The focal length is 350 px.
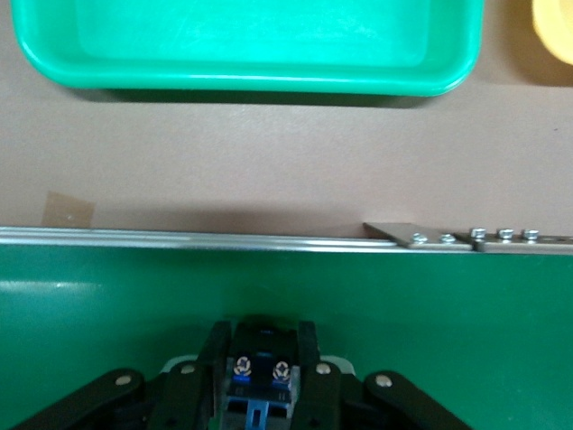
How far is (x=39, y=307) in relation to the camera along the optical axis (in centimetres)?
15.6

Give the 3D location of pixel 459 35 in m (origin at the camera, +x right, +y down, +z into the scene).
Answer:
(0.100, -0.104, 0.200)

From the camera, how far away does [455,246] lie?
0.168 metres

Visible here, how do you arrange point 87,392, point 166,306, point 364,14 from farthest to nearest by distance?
point 364,14 > point 166,306 > point 87,392

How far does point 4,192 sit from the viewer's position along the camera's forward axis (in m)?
0.217

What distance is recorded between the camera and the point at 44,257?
153mm

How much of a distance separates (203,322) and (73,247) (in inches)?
2.60

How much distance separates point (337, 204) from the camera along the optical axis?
0.230 metres

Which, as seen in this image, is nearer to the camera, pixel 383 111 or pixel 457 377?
pixel 457 377

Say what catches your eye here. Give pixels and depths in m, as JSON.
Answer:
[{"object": "bright metal rail", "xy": [179, 238], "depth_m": 0.167}]

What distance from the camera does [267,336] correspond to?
0.483 feet

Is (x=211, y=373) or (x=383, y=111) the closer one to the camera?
(x=211, y=373)

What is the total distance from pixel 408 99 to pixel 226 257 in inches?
6.10

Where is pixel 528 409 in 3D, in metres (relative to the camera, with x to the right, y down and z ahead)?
(0.128, 0.103, 0.182)

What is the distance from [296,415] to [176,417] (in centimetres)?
3.0

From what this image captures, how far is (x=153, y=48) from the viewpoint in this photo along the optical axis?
209 mm

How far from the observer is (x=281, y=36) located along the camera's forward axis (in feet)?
0.696

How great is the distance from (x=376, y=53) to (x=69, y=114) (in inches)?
7.58
